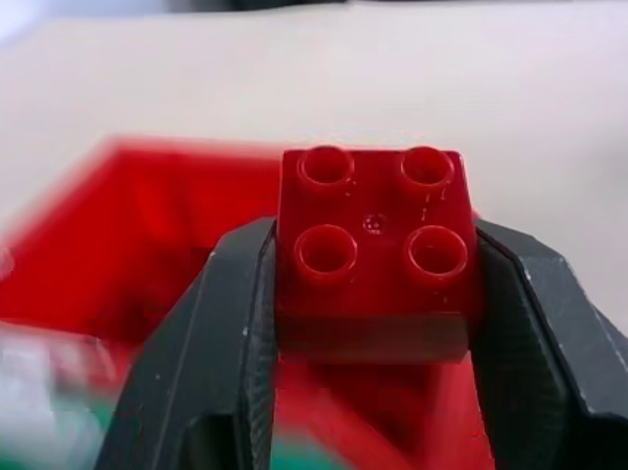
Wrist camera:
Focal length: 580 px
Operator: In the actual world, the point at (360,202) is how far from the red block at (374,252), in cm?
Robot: Approx. 1.0 cm
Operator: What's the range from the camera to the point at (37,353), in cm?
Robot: Approx. 17.0 cm
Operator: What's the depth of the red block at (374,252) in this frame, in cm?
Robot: Approx. 9.1 cm
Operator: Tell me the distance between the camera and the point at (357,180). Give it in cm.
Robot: Approx. 10.0 cm
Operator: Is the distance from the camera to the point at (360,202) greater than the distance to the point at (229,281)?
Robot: Yes
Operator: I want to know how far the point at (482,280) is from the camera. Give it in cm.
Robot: Approx. 8.6 cm
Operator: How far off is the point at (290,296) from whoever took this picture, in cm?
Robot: Approx. 8.8 cm
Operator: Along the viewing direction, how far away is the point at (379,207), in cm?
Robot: Approx. 9.6 cm
